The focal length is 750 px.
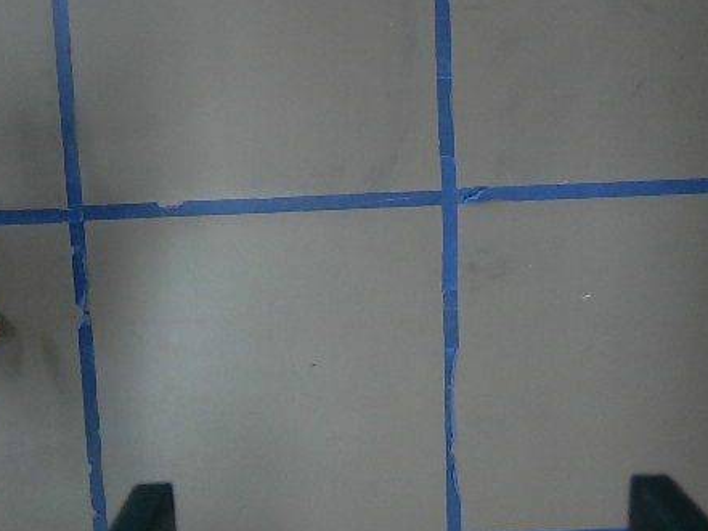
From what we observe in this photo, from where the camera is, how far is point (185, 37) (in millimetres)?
466

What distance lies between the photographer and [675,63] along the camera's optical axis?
47.0 centimetres

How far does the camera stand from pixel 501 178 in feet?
1.578

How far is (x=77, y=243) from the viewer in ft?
1.592

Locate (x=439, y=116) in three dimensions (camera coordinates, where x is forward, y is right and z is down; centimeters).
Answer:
(47.5, 5.4, -9.6)

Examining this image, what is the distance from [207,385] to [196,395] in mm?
10

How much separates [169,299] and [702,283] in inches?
13.79

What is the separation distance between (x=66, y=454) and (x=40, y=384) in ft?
0.168

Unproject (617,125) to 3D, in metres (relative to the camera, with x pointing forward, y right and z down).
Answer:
(0.476, 0.169, -0.090)

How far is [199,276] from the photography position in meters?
0.489

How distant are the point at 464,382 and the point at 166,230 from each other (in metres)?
0.222

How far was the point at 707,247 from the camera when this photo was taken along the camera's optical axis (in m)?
0.489

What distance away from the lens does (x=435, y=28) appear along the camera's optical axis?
0.466 metres

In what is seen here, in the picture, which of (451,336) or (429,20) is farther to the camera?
(451,336)

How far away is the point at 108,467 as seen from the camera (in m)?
0.507

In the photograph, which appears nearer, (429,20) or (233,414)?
(429,20)

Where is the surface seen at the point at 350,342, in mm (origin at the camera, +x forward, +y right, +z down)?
(497, -2, 51)

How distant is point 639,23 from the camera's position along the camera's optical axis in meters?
0.466

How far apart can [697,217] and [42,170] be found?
427mm

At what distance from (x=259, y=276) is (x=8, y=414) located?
0.194 metres
